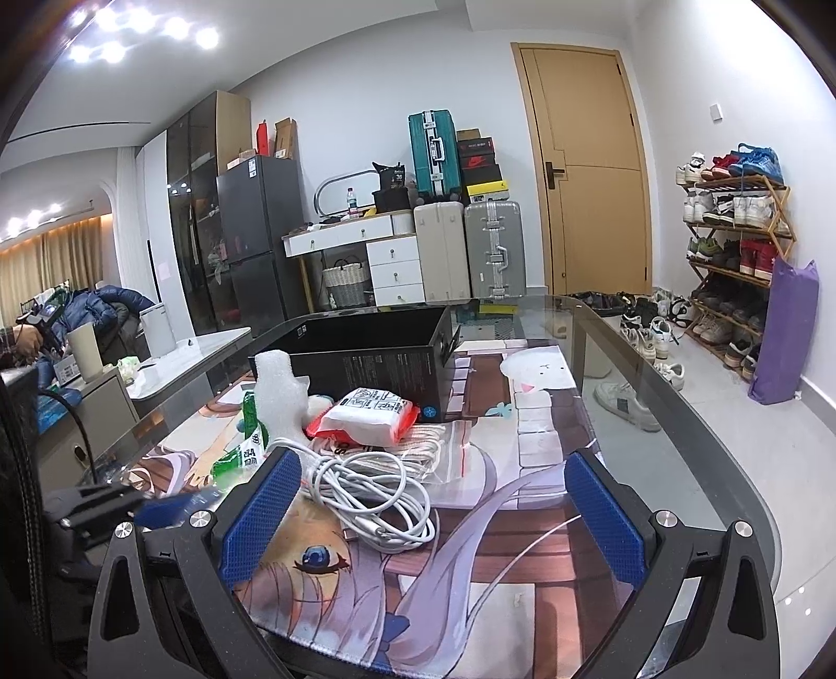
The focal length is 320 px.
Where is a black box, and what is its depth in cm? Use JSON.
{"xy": [480, 175], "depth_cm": 176.4}
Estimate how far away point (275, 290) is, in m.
2.15
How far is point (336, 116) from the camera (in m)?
1.96
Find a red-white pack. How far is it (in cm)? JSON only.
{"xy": [379, 418], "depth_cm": 19.7}
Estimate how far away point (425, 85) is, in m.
1.78
